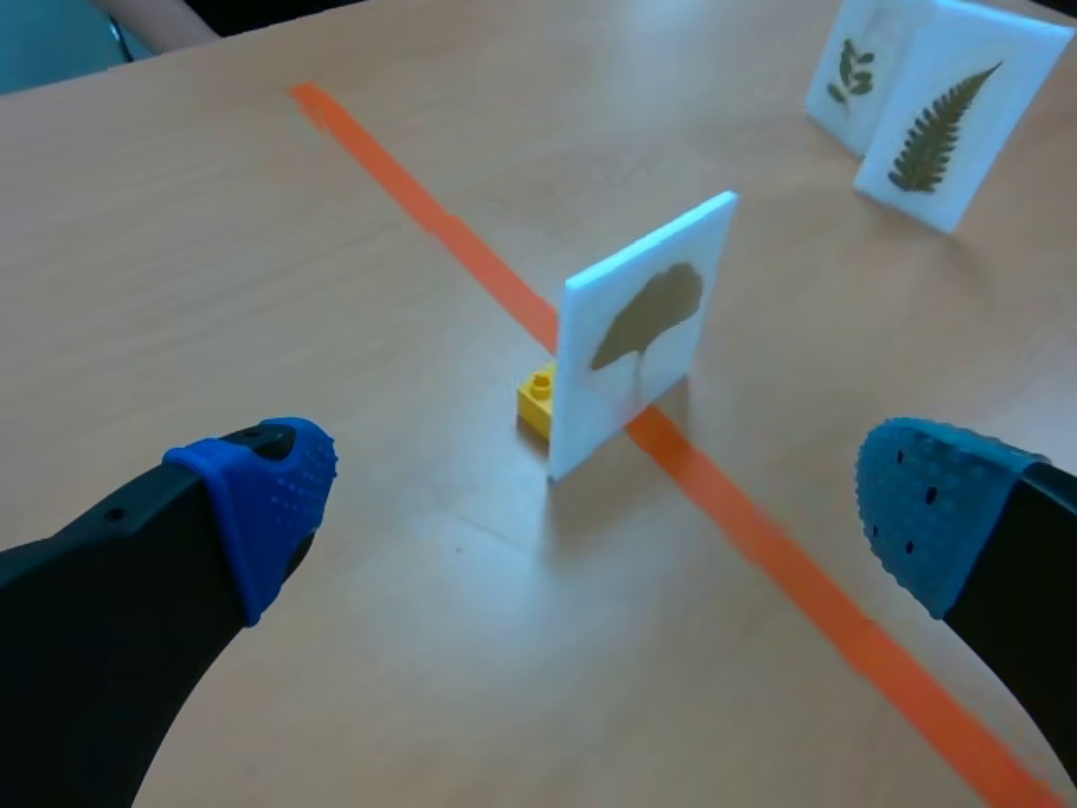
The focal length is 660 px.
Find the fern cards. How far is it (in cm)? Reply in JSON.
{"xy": [939, 127], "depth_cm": 35.5}
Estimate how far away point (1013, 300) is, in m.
0.35
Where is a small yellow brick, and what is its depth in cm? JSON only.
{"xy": [539, 404], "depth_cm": 27.4}
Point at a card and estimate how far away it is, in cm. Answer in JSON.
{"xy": [648, 334], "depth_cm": 25.4}
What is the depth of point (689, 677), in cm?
23.2
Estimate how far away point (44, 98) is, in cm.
42.7
